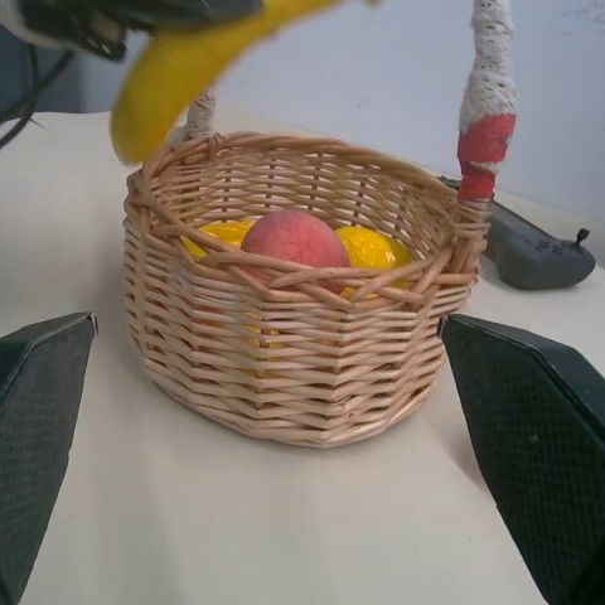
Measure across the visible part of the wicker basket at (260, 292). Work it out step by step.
Real size ≈ 17.4 cm
Edges: (126, 309), (475, 266)
Size in pixels = √((475 - 126)² + (309 - 266)²) = 352 px
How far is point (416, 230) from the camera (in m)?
0.348
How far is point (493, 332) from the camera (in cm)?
8.3
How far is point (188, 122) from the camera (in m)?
0.334
